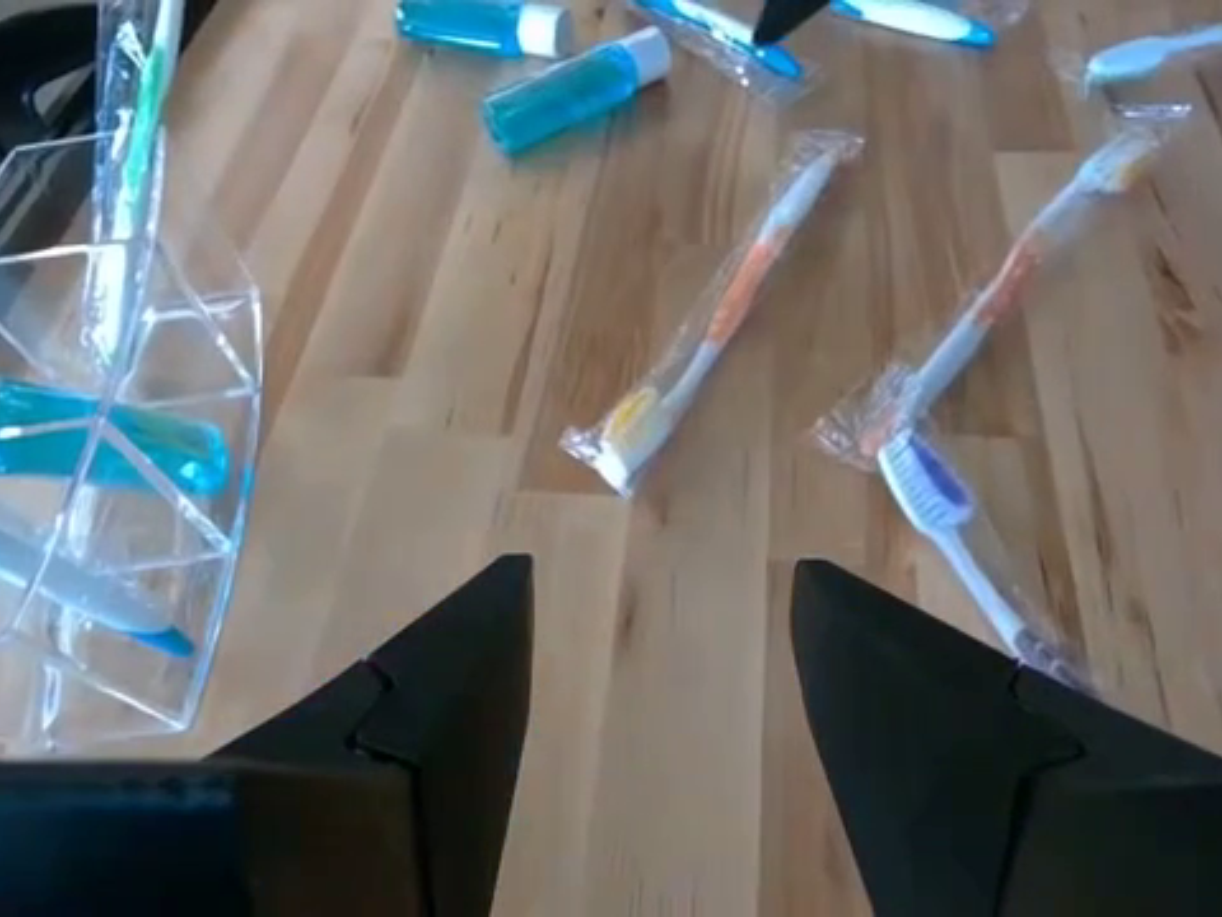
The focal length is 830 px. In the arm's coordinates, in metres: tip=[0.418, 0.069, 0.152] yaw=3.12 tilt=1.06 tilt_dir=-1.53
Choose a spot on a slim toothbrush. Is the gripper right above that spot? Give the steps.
Slim toothbrush: pixel (645, 416)
Going straight down, the gripper lands at: (690, 872)
Error right in the image: about -0.004 m
Error up in the image: about 0.131 m
Image right, in the arm's axes = (cos(yaw), sin(yaw)) = (cos(3.12), sin(3.12)) = (-1.000, 0.022)
Image up, in the arm's axes = (-sin(yaw), cos(yaw)) = (-0.022, -1.000)
Move = error right * image right + error up * image up = -0.004 * (-1.000, 0.022) + 0.131 * (-0.022, -1.000) = (0.001, -0.131) m
Target = tip + move = (0.418, 0.069) + (0.001, -0.131) = (0.419, -0.062) m
Distance to move = sqrt(0.001^2 + (-0.131)^2) = 0.131 m
Lined up (within 0.02 m)? 0.131 >= 0.02, so no
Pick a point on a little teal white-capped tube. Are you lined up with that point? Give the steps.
Little teal white-capped tube: pixel (581, 87)
Going straight down, the gripper lands at: (690, 872)
Error right in the image: about -0.023 m
Error up in the image: about 0.308 m
Image right, in the arm's axes = (cos(yaw), sin(yaw)) = (cos(3.12), sin(3.12)) = (-1.000, 0.022)
Image up, in the arm's axes = (-sin(yaw), cos(yaw)) = (-0.022, -1.000)
Move = error right * image right + error up * image up = -0.023 * (-1.000, 0.022) + 0.308 * (-0.022, -1.000) = (0.016, -0.309) m
Target = tip + move = (0.418, 0.069) + (0.016, -0.309) = (0.434, -0.240) m
Distance to move = sqrt(0.016^2 + (-0.309)^2) = 0.309 m
Lined up (within 0.02 m)? 0.309 >= 0.02, so no
